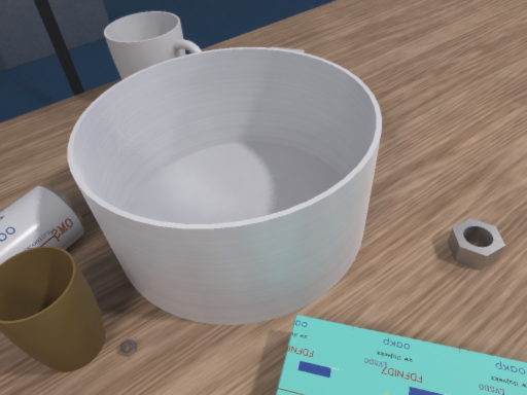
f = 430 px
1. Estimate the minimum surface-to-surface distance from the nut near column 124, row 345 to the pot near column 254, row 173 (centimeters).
2.9 cm
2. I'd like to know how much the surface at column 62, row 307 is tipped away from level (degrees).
90°
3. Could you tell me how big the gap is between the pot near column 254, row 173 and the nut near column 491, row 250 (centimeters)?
6.4 cm
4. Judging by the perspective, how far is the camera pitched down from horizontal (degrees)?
44°
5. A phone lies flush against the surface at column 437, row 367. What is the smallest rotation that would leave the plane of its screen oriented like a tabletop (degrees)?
0°
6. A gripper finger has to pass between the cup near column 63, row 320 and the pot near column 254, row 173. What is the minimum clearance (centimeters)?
2.5 cm
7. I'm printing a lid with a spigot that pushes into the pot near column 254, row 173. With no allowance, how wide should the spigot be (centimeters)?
21.0 cm
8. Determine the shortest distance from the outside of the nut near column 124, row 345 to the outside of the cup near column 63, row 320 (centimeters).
1.3 cm
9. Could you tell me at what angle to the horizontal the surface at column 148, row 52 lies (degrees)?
88°
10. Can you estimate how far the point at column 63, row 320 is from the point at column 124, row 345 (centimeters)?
5.7 cm
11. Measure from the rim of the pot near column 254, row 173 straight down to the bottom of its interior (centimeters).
10.0 cm
